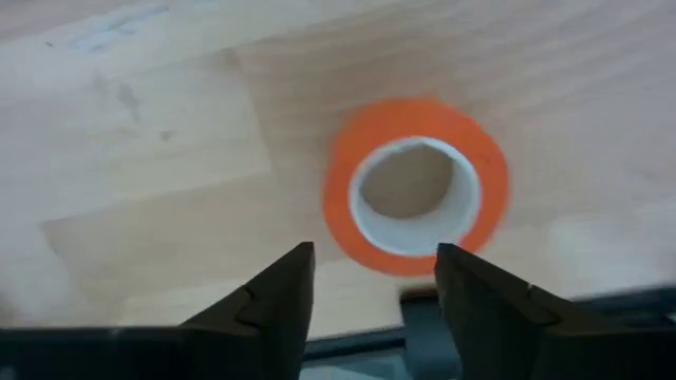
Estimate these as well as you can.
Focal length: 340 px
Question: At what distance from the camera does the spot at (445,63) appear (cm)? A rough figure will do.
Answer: 12 cm.

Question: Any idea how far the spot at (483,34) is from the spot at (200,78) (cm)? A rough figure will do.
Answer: 10 cm.

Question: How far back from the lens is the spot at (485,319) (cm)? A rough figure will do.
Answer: 8 cm.

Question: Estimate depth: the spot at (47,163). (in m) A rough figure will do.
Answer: 0.15 m.

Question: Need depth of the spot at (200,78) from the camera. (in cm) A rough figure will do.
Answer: 13 cm.

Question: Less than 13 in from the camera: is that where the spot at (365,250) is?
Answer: Yes.

